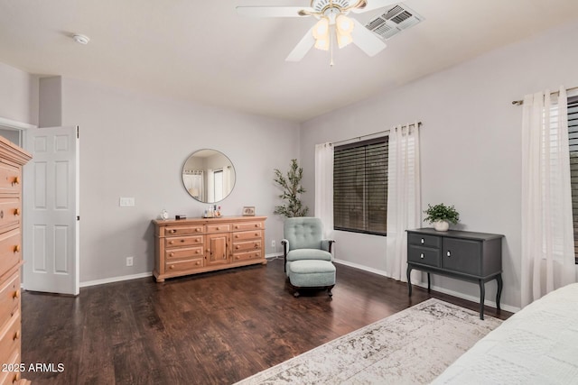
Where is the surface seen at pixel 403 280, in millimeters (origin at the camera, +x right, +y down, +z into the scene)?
(1583, 1226, 3854)

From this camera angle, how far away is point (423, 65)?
131 inches

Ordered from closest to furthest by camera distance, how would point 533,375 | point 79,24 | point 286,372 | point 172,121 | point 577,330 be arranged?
point 533,375 → point 577,330 → point 286,372 → point 79,24 → point 172,121

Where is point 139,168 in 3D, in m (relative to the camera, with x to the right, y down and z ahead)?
(-2.24, -0.37, 4.18)

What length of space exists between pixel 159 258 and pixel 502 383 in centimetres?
398

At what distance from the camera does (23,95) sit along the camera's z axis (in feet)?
11.4

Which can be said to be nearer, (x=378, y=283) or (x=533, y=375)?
(x=533, y=375)

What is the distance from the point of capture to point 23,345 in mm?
2240

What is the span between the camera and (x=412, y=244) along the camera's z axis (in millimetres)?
3324

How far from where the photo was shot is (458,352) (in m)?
2.13

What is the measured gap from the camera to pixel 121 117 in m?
4.04

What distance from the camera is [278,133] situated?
5.66 metres

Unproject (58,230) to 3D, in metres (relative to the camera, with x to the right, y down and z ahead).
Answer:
(-2.89, 0.47, 3.48)

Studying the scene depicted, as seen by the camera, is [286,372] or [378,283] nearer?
[286,372]

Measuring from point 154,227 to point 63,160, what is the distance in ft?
4.68

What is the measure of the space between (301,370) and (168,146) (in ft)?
12.3

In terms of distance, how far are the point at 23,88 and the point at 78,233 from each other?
6.32 ft

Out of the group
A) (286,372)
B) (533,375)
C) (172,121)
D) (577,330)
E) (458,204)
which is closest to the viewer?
(533,375)

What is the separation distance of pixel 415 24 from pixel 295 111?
9.31ft

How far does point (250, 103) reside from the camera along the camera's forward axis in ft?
15.4

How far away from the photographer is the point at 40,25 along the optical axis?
99.3 inches

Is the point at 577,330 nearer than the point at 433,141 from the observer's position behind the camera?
Yes

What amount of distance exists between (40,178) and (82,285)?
149cm
